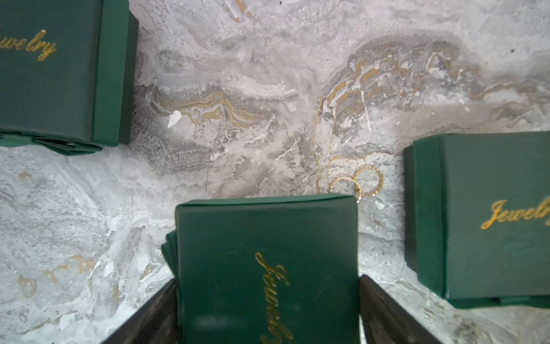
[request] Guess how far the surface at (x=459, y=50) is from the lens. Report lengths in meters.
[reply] Its depth is about 0.133 m.
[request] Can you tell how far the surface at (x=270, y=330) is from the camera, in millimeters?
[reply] Estimated at 80 mm.
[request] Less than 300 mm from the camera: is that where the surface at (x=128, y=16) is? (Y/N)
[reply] Y
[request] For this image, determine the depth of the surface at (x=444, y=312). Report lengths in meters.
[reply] Roughly 0.138 m from the viewpoint.
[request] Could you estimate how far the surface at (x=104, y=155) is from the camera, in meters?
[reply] Looks like 0.135 m.
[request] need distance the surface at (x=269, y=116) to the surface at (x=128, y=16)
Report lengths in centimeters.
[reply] Straight line: 10.1 cm.
